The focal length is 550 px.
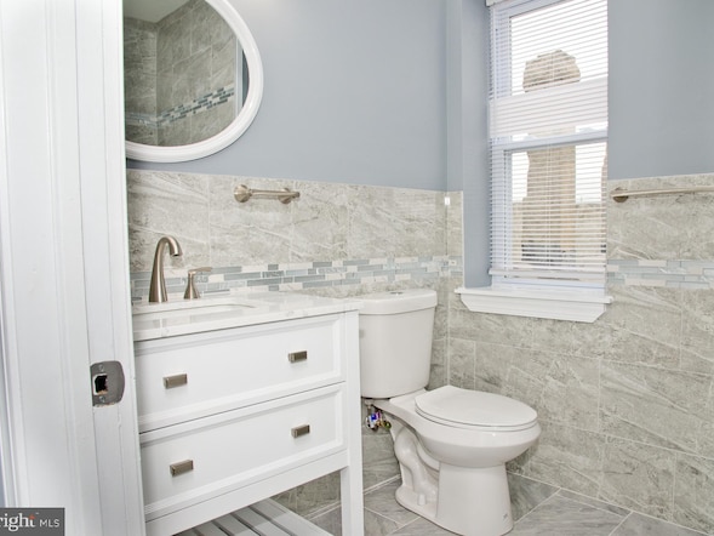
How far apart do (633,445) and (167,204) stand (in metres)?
1.91

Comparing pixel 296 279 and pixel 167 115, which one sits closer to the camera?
pixel 167 115

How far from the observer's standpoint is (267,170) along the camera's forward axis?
6.34 ft

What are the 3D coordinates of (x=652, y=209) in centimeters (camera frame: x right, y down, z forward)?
(110, -22, 202)

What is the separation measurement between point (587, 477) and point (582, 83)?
5.48 ft

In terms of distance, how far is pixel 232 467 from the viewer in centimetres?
131

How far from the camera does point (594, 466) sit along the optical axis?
2197mm

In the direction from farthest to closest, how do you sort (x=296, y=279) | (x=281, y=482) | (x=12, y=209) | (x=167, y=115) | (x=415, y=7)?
(x=415, y=7) > (x=296, y=279) > (x=167, y=115) > (x=281, y=482) > (x=12, y=209)

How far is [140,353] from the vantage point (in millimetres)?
1131

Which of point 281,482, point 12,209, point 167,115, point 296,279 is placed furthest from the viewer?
point 296,279

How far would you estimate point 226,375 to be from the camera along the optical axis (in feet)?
4.25

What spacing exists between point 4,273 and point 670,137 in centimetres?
209

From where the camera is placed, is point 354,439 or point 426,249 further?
point 426,249

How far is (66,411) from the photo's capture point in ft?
2.40

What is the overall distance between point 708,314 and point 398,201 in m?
1.26

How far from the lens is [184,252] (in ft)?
5.66

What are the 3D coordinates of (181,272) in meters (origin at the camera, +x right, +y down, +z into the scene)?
(-0.54, 0.01, 1.71)

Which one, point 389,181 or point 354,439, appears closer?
point 354,439

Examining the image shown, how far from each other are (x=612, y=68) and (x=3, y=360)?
221 centimetres

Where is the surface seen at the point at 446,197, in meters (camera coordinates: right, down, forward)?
(0.43, -0.34, 2.63)

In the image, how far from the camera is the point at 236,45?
182 cm

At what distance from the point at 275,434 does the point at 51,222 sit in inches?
33.8

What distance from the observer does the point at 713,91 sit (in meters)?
1.89
